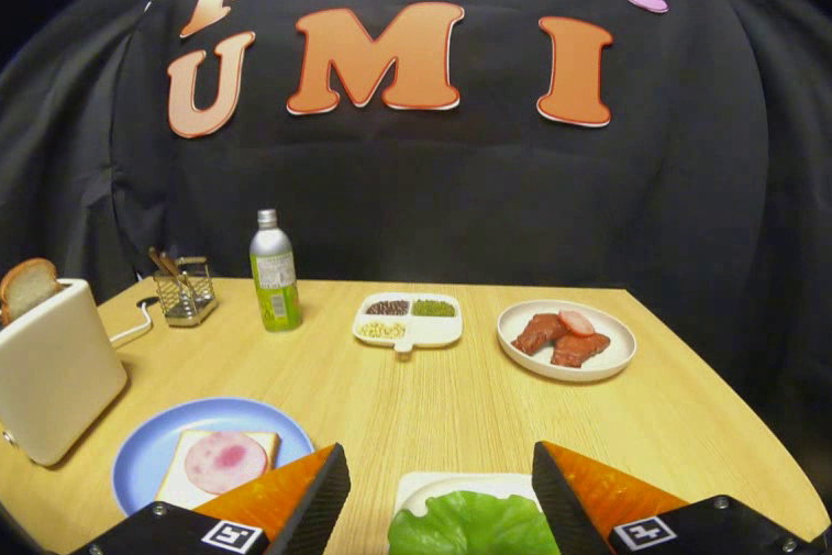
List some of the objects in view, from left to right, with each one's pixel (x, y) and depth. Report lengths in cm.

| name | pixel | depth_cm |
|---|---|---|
| white bread slice | [176, 488] | 19.0 |
| metal wire basket | [187, 299] | 48.3 |
| pink ham slice | [219, 463] | 22.8 |
| green bottle | [270, 250] | 44.8 |
| white divided plate | [420, 332] | 50.1 |
| brown meat piece | [543, 329] | 48.1 |
| brown meat piece | [570, 351] | 44.3 |
| white divided plate | [622, 348] | 45.8 |

